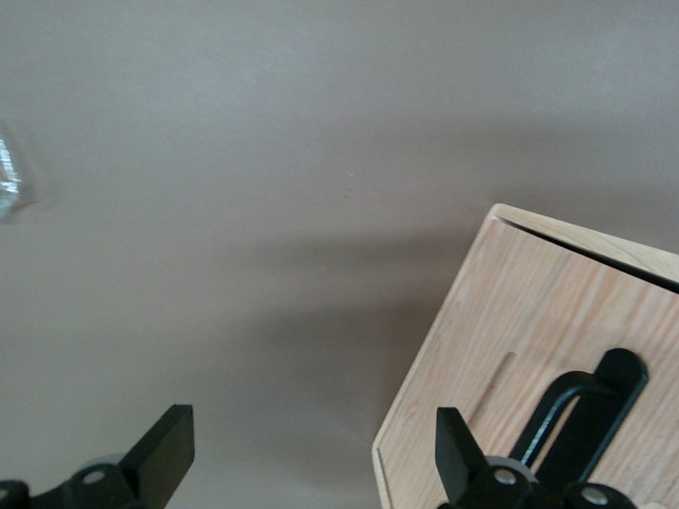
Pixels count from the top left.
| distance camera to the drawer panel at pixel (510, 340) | 319mm. |
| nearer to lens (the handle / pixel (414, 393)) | The handle. |
